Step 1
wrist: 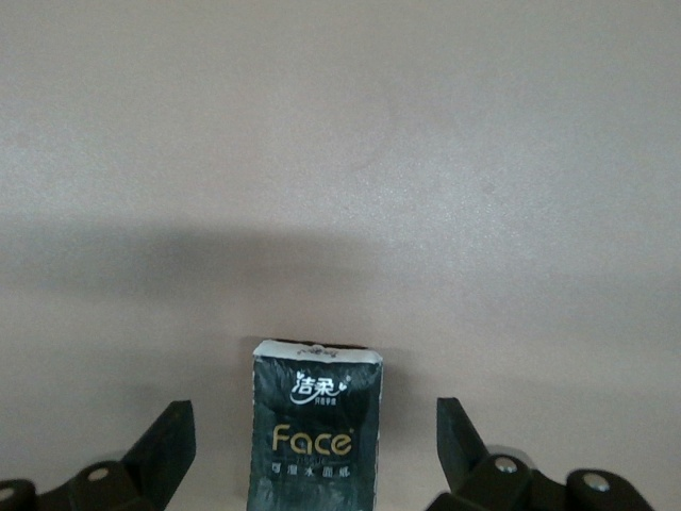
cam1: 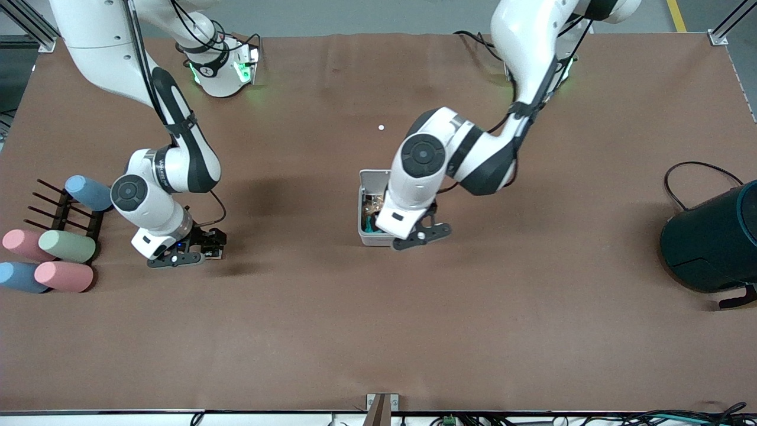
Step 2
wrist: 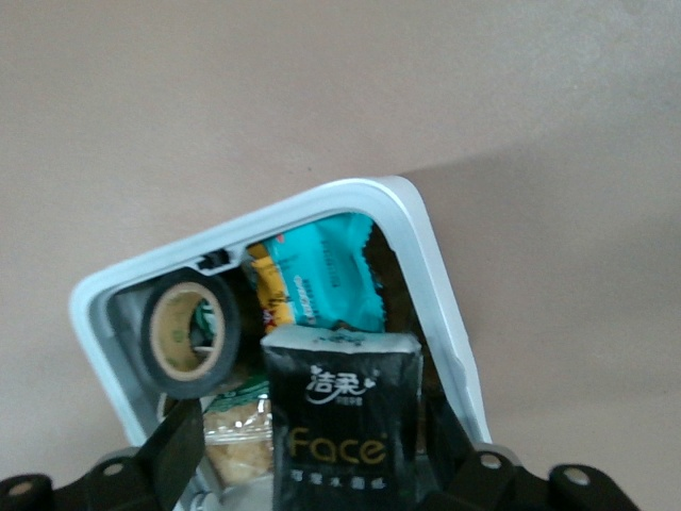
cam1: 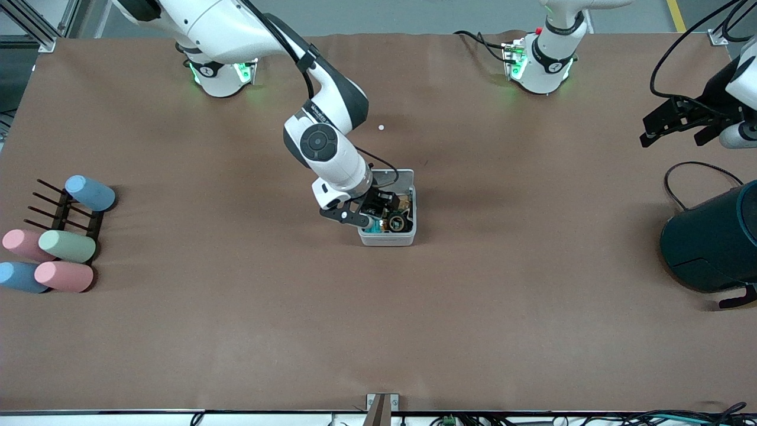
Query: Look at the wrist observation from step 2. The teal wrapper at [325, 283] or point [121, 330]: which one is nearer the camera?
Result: the teal wrapper at [325, 283]
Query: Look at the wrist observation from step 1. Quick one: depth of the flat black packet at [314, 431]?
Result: 16.3 centimetres
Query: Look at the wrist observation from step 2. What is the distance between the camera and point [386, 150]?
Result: 24.5 centimetres
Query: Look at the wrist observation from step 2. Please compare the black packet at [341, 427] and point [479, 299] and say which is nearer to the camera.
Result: the black packet at [341, 427]
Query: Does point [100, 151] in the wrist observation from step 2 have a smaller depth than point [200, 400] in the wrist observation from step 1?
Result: nope
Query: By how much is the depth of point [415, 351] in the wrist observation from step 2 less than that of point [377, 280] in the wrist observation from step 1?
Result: 5.6 centimetres
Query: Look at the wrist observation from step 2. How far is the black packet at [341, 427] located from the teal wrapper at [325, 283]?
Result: 4.9 centimetres
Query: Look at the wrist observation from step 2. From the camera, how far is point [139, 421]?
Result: 17.8 centimetres
